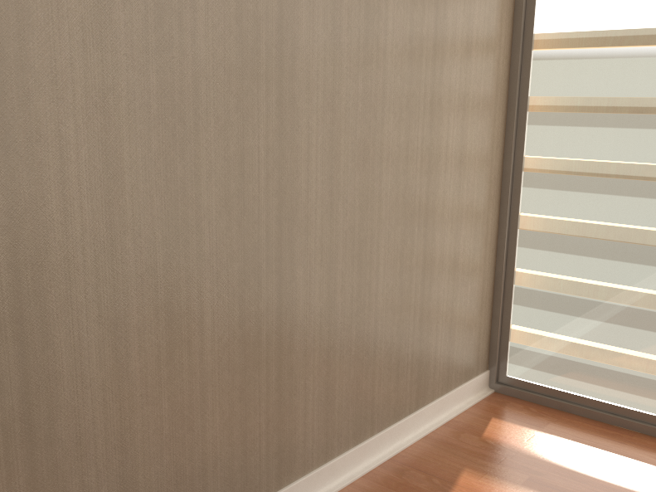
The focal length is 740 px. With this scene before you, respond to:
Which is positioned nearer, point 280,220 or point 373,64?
point 280,220

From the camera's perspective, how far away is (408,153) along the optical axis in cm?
320

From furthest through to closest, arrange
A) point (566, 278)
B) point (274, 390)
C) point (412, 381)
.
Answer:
point (566, 278), point (412, 381), point (274, 390)

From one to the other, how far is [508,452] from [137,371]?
1.98m

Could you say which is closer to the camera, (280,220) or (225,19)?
(225,19)

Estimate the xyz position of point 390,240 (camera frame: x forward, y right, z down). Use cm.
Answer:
(319, 27, -2)

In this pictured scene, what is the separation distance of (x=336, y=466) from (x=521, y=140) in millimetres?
1938

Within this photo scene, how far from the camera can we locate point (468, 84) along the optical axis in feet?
11.6

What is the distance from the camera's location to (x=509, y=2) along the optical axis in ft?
12.3

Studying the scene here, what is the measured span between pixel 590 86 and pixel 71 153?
2.63 metres

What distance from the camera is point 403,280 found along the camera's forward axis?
3317 mm

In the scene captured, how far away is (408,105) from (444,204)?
0.57m

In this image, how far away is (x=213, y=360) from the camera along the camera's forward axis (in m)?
2.44

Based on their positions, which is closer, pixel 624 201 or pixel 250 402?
pixel 250 402

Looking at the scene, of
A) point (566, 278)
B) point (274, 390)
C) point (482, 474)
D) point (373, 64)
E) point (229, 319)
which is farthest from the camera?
point (566, 278)

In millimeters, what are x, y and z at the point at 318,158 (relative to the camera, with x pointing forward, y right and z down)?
(2729, -37, -321)

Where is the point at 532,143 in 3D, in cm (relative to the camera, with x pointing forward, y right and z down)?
(384, 105, -52)

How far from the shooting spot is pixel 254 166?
2469 millimetres

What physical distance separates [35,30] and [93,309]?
2.46 feet

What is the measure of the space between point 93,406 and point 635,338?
269 centimetres

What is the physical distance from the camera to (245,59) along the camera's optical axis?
93.4 inches

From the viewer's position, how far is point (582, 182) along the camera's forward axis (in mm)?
3713

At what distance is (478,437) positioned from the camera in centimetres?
358
